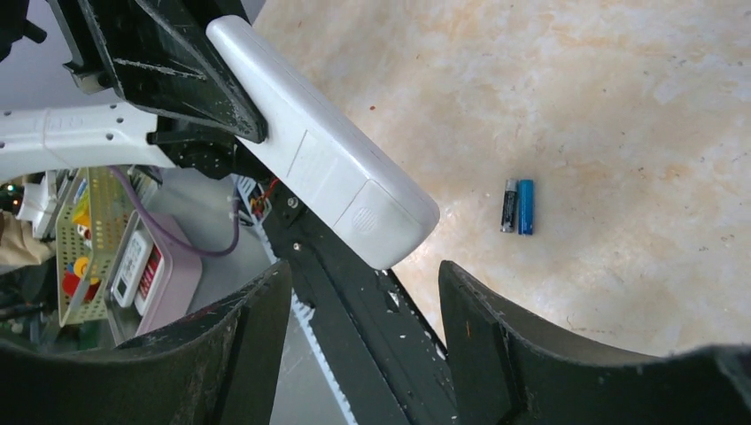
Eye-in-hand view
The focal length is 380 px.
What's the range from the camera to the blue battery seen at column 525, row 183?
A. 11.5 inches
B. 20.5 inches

A

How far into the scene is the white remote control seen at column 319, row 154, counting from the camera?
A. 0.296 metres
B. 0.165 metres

B

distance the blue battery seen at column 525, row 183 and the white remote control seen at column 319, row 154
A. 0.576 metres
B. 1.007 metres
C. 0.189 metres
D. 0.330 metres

C

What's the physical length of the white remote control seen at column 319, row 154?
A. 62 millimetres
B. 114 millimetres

B

